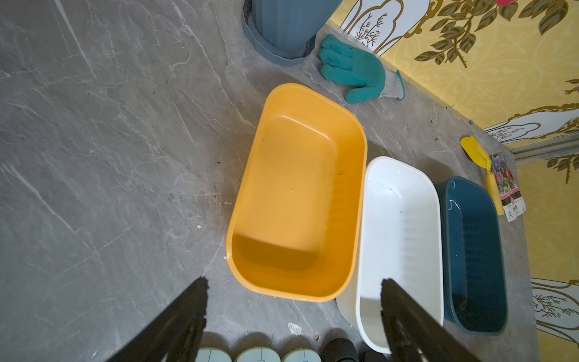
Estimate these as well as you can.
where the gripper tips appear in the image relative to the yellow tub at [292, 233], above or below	Below.
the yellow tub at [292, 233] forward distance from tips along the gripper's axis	166mm.
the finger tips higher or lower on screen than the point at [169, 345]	Higher.
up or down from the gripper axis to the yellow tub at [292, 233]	Down.
